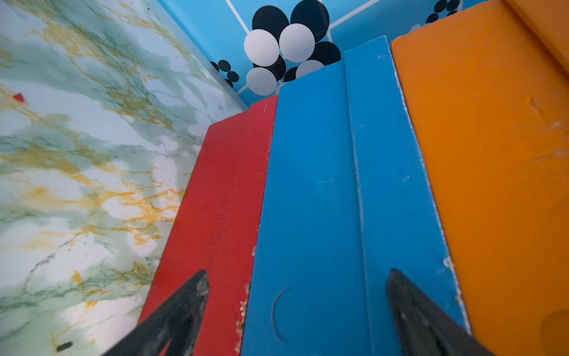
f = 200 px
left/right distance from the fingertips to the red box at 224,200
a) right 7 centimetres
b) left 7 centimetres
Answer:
b) left 7 centimetres
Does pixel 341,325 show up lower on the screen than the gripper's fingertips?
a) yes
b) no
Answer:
a) yes
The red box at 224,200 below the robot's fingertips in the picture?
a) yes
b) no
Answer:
b) no
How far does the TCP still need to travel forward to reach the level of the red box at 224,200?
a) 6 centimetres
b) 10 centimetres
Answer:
b) 10 centimetres
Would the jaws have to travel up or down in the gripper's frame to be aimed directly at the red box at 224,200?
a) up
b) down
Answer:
b) down
